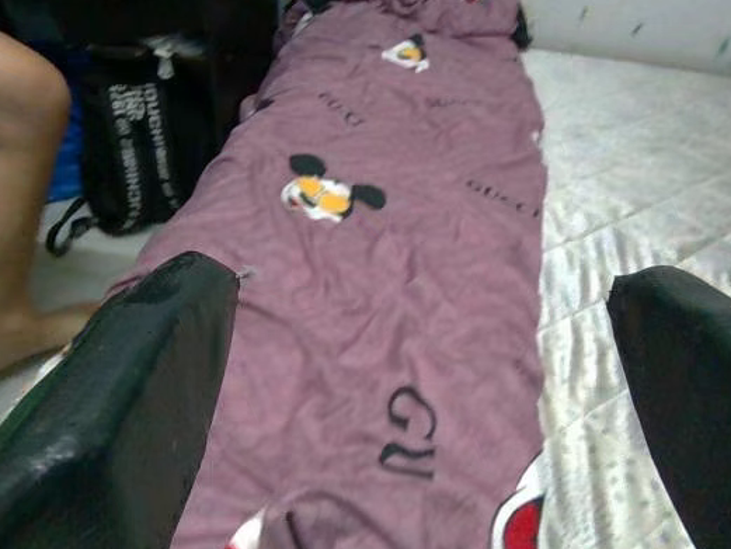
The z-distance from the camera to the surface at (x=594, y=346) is 0.563 m.
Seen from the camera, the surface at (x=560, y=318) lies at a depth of 0.591 m.
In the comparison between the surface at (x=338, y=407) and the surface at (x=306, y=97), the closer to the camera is the surface at (x=338, y=407).
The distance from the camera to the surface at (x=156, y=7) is 0.998 m.
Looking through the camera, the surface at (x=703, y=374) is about 0.073 m away.
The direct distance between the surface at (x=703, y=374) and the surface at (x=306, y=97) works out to 0.876 m.
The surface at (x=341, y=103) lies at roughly 0.883 m from the camera.
